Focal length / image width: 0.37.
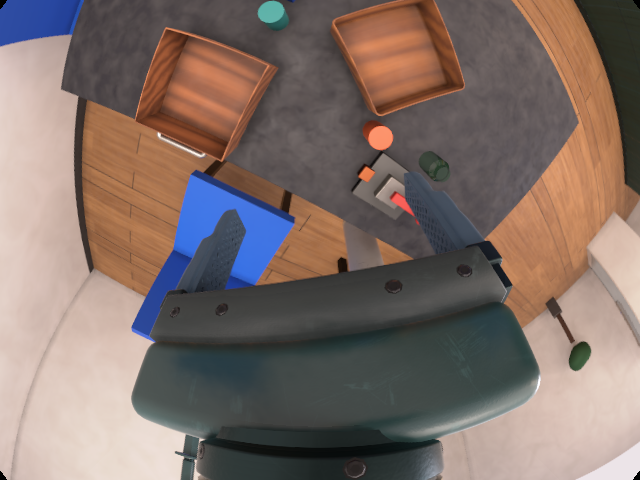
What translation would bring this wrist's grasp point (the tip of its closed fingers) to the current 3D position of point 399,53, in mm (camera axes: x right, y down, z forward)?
(145, -316, 172)

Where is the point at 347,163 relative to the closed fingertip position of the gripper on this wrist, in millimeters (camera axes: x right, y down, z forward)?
(57, -134, 320)

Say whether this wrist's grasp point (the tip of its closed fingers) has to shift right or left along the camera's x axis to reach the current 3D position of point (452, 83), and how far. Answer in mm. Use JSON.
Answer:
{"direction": "right", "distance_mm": 249}

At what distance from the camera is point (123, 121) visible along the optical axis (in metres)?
0.97

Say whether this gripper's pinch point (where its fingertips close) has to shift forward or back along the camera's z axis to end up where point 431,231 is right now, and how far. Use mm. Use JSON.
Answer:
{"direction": "back", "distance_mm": 44}

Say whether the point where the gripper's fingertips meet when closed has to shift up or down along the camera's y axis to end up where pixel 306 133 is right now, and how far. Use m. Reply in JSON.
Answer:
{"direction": "up", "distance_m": 0.183}

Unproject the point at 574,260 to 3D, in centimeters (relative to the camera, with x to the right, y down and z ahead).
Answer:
(341.2, 27.5, 185.4)

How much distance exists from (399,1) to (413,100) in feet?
0.59

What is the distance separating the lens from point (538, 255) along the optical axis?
174.2 cm

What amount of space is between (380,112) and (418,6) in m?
0.24

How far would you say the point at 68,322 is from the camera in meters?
1.24

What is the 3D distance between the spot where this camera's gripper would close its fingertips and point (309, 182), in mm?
360

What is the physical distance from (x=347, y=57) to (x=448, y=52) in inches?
7.17

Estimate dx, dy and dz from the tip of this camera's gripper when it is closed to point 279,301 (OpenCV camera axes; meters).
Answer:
(-0.011, 0.041, -0.087)

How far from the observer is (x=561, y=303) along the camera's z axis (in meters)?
2.33

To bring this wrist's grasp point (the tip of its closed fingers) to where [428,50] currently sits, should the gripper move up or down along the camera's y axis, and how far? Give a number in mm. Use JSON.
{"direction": "up", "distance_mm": 330}

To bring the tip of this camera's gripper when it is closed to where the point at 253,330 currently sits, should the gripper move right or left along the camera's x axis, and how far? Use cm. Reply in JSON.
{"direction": "left", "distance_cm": 1.7}

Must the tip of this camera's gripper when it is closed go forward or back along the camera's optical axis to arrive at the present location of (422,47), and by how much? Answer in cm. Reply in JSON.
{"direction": "forward", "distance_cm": 15.9}

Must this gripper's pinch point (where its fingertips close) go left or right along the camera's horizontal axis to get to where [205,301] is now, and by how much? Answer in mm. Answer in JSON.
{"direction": "left", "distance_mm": 37}

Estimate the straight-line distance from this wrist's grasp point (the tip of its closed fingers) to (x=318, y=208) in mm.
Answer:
1275
